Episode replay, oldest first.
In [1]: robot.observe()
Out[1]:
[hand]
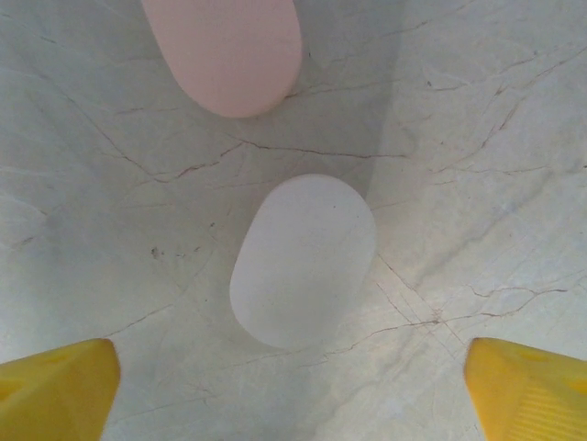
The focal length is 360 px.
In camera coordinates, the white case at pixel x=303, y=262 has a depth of 0.129m.
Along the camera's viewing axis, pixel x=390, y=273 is 0.140m out.
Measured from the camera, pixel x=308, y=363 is 0.149m away.
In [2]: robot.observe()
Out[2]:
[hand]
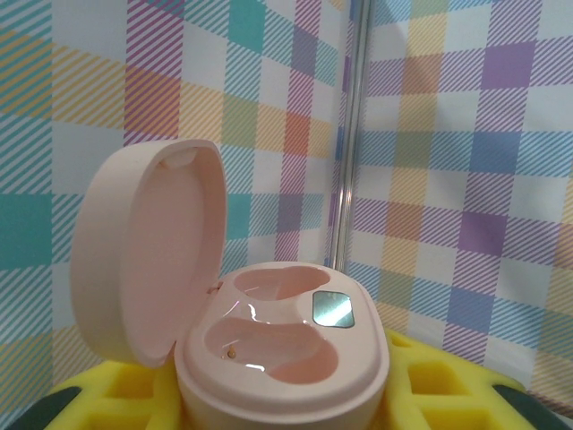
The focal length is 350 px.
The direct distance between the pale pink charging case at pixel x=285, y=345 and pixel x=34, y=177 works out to 0.453m.
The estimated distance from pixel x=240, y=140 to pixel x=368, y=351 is 0.620m.
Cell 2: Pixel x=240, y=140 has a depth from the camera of 0.656m.
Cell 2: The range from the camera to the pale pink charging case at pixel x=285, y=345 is 0.070m.
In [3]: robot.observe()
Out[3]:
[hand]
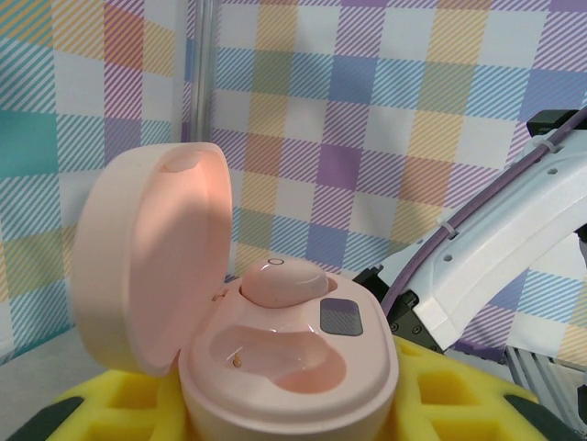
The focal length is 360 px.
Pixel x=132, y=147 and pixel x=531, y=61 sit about 0.732m from each other.
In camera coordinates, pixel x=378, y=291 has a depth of 0.264m.
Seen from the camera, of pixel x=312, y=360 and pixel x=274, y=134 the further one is pixel x=274, y=134.
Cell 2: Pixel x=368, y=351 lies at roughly 0.066m from the camera.
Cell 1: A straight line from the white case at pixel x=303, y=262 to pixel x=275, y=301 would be 0.017m long.
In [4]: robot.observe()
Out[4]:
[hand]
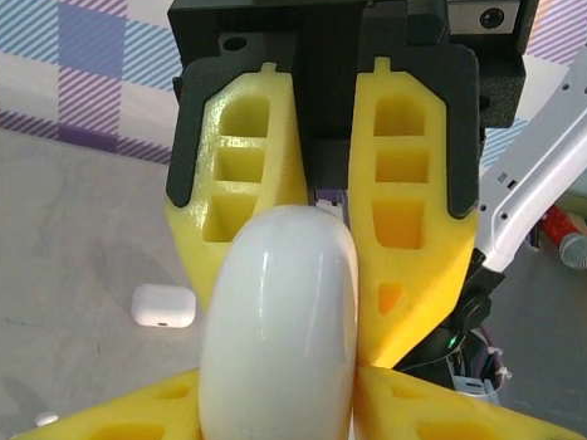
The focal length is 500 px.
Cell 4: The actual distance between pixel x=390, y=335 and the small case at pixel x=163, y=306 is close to 0.400m.
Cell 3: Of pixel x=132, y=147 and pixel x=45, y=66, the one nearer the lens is pixel x=45, y=66.
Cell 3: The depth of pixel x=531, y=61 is 0.613m.
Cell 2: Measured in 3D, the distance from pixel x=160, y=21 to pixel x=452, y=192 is 0.680m.
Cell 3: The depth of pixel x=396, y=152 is 0.721m.
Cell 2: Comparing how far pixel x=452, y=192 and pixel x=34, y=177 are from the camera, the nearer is pixel x=34, y=177.
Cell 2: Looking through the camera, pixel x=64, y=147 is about 0.430m away.
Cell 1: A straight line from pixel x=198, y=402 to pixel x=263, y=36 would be 0.144m long.
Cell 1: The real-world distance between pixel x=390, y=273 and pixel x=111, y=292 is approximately 0.112m.
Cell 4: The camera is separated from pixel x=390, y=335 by 0.091m.
